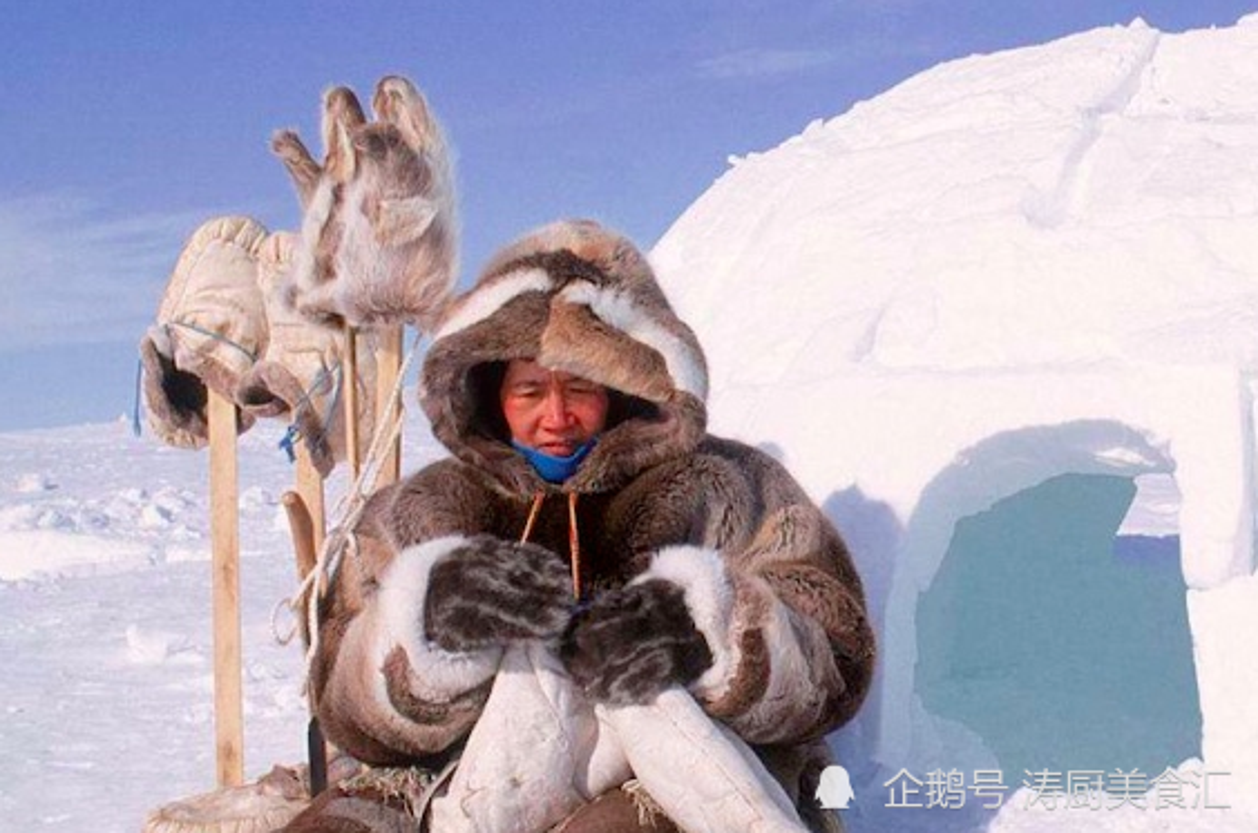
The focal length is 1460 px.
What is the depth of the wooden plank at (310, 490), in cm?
380.1
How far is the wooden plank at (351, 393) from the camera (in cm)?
347.9
